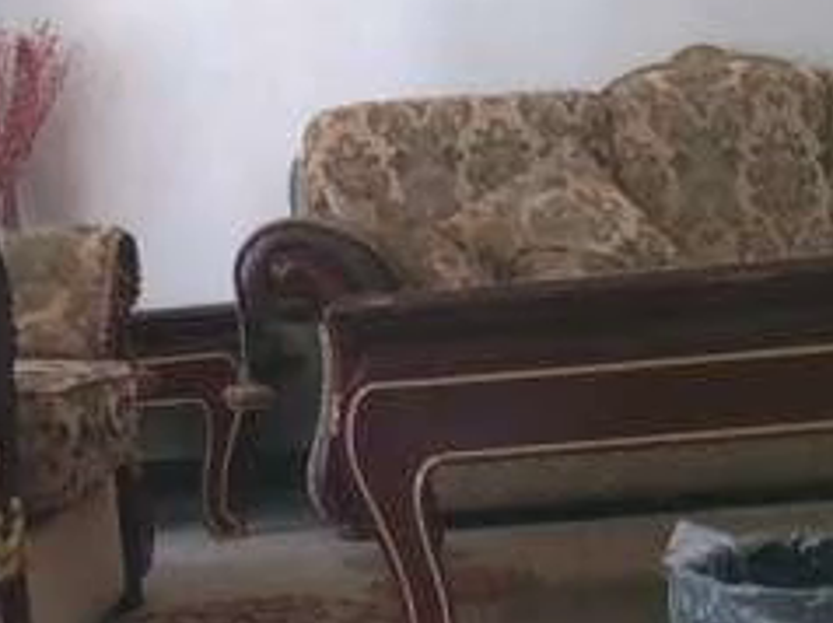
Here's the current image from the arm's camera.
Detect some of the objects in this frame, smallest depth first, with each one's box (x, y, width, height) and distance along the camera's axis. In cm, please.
wooden side table: [130, 304, 143, 232], 291.5 cm
beige throw pillow: [434, 147, 245, 140], 312.1 cm

